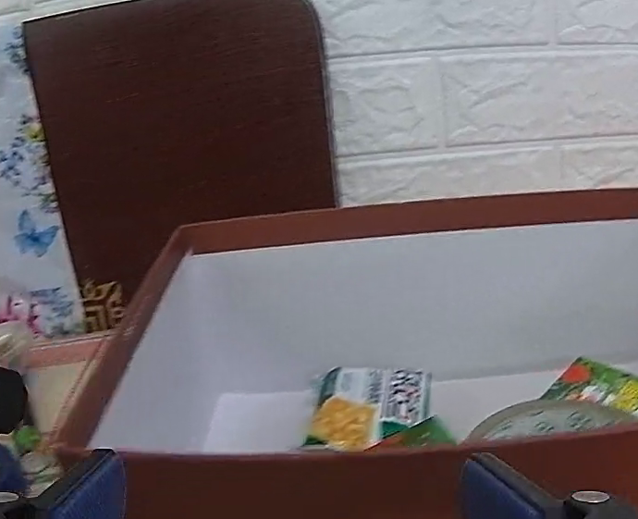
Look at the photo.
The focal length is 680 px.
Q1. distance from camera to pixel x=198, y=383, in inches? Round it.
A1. 13

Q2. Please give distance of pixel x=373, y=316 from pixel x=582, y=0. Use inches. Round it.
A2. 13

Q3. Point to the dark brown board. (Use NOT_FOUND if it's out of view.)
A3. x=186, y=110

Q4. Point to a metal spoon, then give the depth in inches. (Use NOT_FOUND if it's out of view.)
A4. NOT_FOUND

